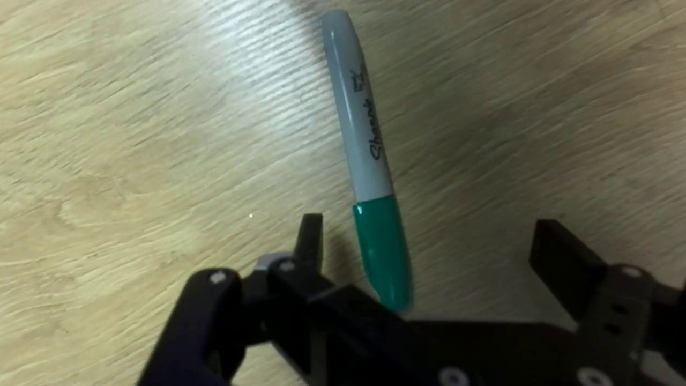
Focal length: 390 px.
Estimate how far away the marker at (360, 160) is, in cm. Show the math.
True size ≈ 1.8 cm
Opposite edges: (347, 163), (385, 156)
Size in the image = sqrt((385 - 347)^2 + (163 - 156)^2) = 39 px
Depth = focal length * true size / size in the image = 390 * 1.8 / 39 = 18.0 cm
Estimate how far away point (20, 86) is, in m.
0.20
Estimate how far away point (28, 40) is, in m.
0.19
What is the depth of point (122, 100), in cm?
19.4
